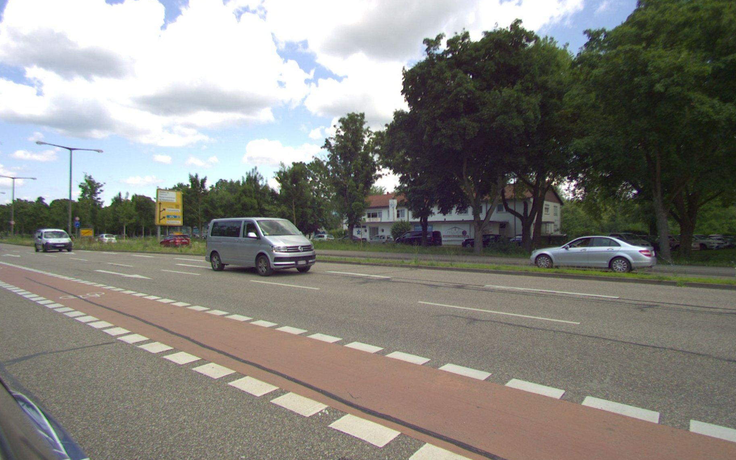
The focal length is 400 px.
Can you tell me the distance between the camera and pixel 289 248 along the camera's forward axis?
1444cm

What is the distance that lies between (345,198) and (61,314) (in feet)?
126

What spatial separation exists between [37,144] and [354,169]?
102 ft

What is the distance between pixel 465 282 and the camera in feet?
37.3

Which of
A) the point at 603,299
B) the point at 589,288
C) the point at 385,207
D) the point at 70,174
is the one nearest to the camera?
the point at 603,299

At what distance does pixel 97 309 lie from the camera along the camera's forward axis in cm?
788

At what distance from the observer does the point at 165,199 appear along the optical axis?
49450mm

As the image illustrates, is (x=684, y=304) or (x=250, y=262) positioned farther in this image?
(x=250, y=262)

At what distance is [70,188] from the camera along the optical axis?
41.4 m

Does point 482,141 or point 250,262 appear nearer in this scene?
point 250,262

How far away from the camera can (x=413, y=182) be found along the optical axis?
35.1 m

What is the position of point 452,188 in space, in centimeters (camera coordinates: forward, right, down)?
(2878, 606, -288)

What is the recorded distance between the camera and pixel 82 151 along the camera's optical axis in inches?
1665

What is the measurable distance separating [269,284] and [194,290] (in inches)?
75.1

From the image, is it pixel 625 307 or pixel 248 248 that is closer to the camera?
pixel 625 307

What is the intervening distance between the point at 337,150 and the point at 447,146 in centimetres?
2457

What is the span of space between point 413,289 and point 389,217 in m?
54.9

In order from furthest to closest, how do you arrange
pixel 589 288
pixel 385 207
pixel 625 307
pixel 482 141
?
pixel 385 207 → pixel 482 141 → pixel 589 288 → pixel 625 307

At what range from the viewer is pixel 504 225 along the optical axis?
182ft

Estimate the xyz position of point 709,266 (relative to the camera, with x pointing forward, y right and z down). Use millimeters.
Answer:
(18053, 15285, 1567)

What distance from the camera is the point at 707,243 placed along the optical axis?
110ft

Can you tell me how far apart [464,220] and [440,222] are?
883 centimetres

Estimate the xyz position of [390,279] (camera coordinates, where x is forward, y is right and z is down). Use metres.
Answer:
(12.31, 0.70, 1.46)
